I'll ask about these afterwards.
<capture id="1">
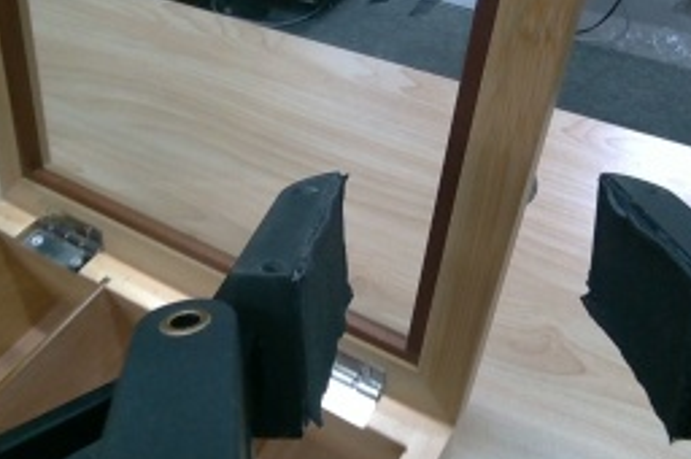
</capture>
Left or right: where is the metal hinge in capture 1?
left
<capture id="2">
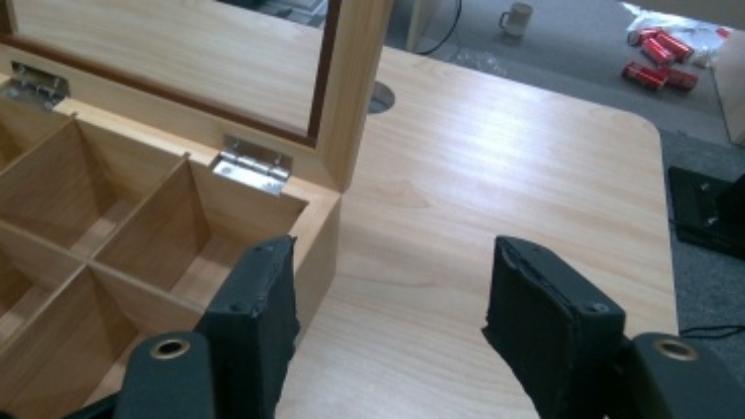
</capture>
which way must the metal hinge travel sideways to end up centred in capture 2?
right
